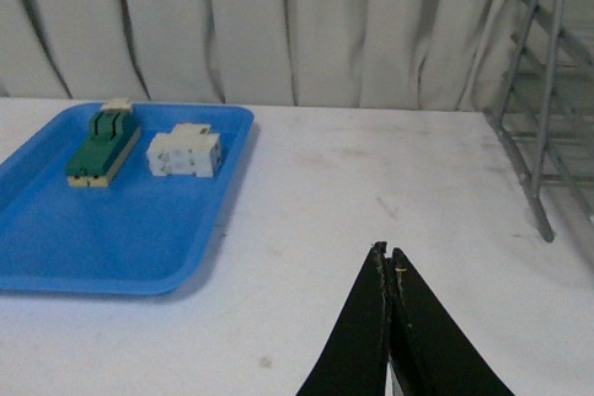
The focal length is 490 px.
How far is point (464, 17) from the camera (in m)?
0.622
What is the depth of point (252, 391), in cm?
35.0
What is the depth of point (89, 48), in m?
0.673
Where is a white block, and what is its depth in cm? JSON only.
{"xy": [185, 153], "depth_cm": 55.6}
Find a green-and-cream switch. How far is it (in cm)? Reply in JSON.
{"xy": [105, 150], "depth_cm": 57.2}
